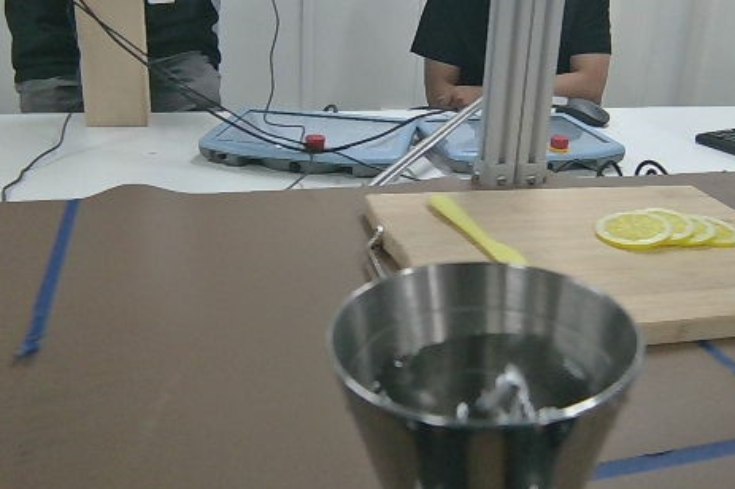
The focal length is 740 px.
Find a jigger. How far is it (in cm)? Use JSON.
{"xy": [488, 375], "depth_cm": 13.7}
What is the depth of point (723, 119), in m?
1.526
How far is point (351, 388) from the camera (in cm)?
11.2
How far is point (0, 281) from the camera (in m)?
0.489
